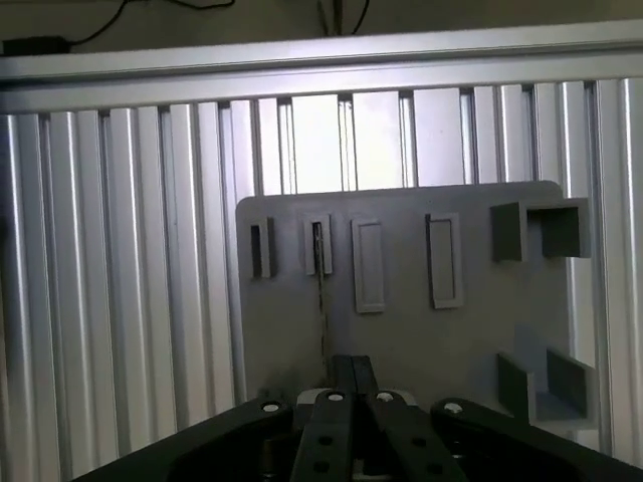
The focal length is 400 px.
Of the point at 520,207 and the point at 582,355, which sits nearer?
the point at 520,207

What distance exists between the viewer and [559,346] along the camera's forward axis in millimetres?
248

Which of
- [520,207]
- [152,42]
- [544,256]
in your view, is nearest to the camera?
[520,207]

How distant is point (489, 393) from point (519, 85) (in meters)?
0.199

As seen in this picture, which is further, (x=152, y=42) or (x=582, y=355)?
(x=152, y=42)

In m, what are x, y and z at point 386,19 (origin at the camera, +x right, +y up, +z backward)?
(0.178, 0.614, -1.066)

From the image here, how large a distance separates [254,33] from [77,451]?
1.107 m

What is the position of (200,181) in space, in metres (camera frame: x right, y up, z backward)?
(-0.079, 0.042, -0.259)

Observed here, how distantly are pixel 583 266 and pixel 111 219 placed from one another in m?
0.313

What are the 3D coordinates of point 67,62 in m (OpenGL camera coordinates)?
(-0.167, 0.121, -0.258)

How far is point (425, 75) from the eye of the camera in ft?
0.838

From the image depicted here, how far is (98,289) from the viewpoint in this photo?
0.855ft

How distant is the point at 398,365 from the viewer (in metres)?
0.249

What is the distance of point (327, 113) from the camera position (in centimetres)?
25.7

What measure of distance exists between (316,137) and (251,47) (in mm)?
72

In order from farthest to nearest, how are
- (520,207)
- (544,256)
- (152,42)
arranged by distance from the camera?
1. (152,42)
2. (544,256)
3. (520,207)

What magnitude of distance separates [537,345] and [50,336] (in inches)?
12.47

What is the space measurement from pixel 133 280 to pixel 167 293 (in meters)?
0.025

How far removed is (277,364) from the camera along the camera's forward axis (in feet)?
0.823

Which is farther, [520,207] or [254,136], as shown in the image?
[254,136]

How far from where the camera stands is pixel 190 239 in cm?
25.9

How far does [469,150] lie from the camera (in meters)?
0.258

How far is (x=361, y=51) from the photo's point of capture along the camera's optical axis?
0.254m
